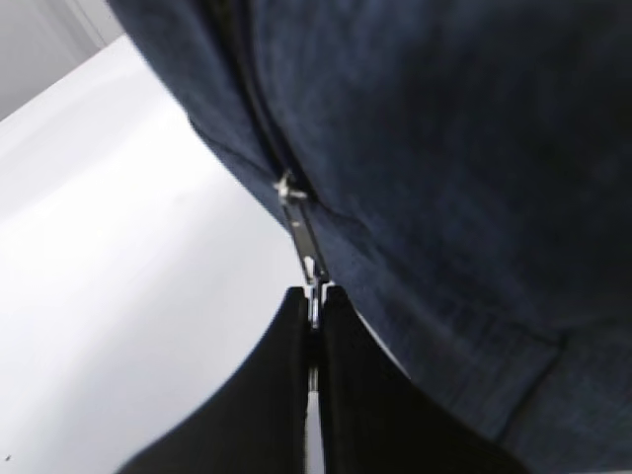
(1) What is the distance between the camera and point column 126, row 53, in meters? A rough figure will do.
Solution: 0.54 m.
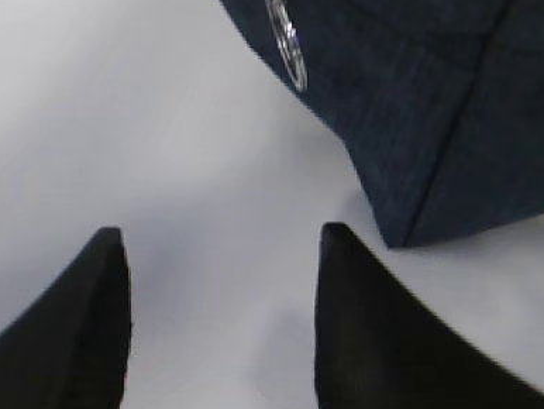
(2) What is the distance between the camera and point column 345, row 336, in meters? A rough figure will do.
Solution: 0.10 m.
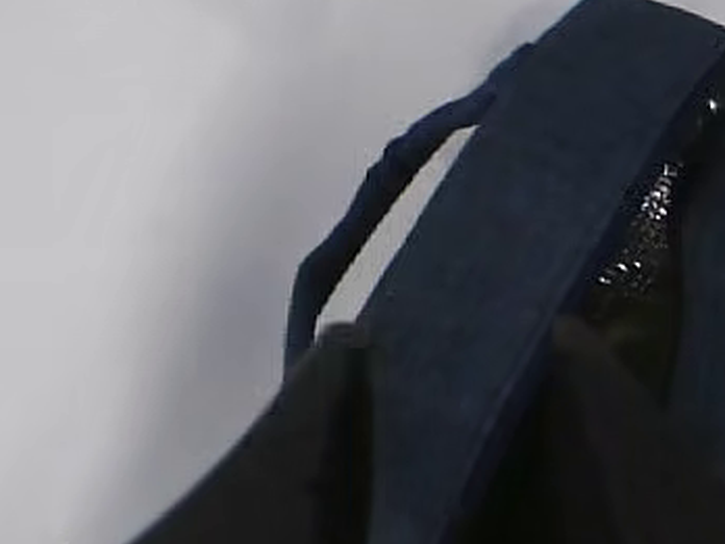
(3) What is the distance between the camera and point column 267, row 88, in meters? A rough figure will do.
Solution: 0.52 m.
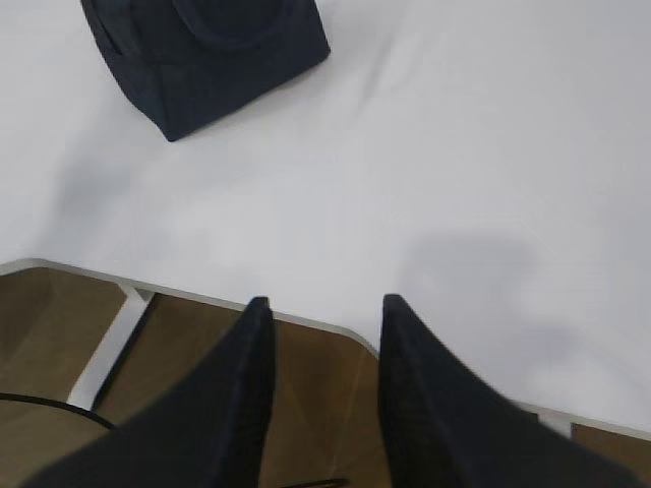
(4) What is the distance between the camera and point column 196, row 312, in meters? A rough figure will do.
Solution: 1.28 m.
